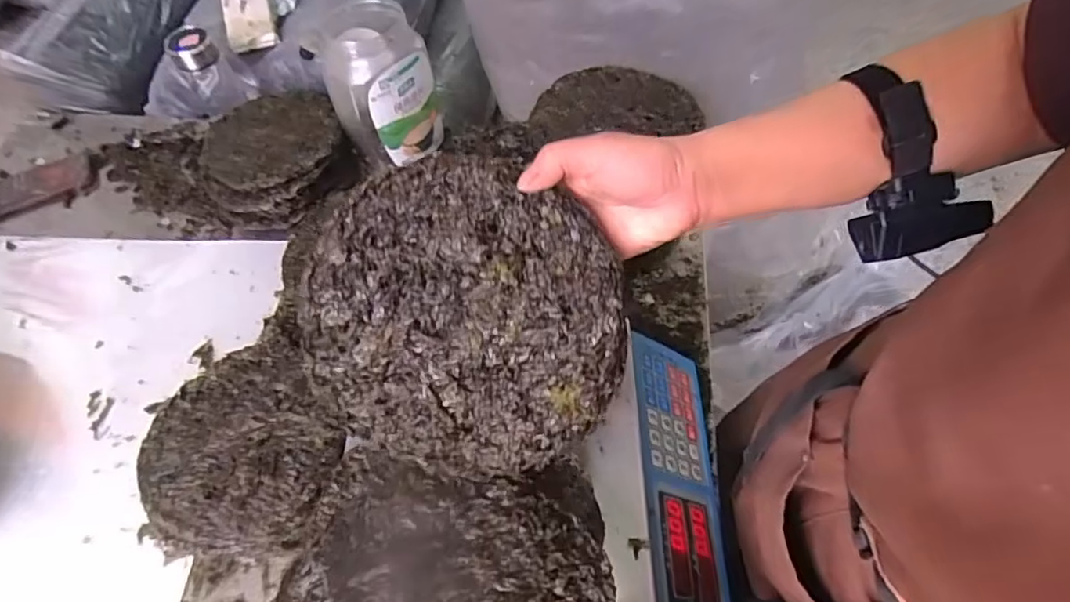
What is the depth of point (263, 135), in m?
0.819
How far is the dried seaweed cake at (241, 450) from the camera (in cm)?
55.9
